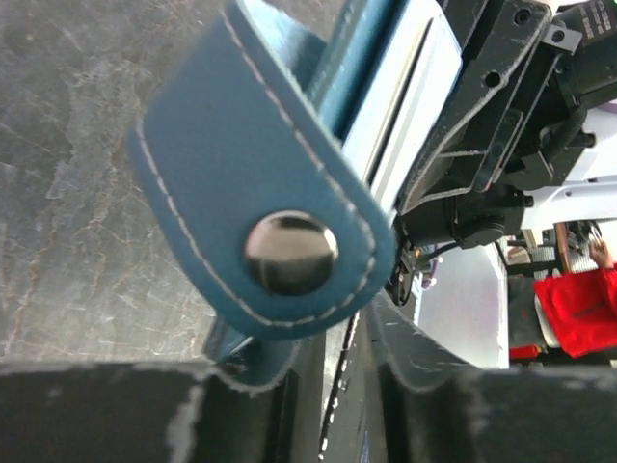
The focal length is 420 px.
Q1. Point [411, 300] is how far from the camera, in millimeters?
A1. roughly 504 millimeters

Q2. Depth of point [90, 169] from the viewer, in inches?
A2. roughly 8.6 inches

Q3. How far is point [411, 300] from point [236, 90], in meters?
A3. roughly 0.468 meters

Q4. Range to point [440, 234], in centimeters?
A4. roughly 47.2 centimeters

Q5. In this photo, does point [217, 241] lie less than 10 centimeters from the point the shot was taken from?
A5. yes

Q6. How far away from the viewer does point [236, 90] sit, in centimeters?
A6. roughly 7.0 centimeters

